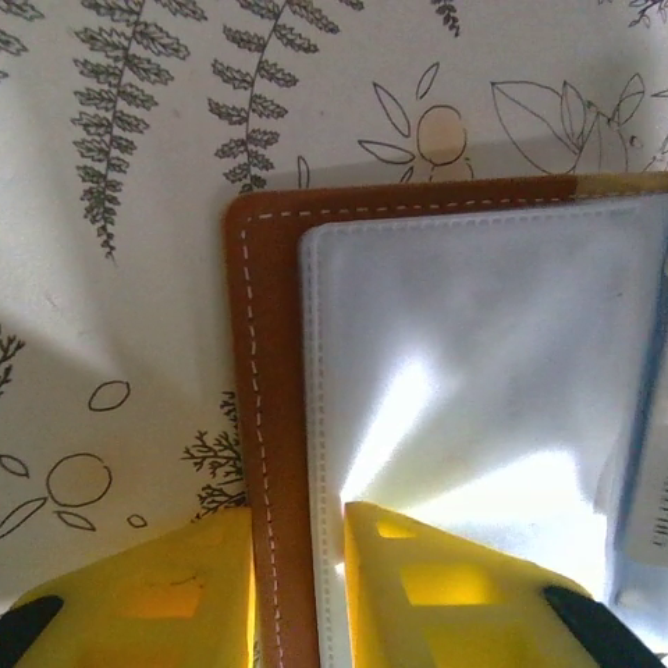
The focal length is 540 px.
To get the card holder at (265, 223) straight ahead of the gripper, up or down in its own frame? up
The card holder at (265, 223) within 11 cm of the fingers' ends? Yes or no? yes
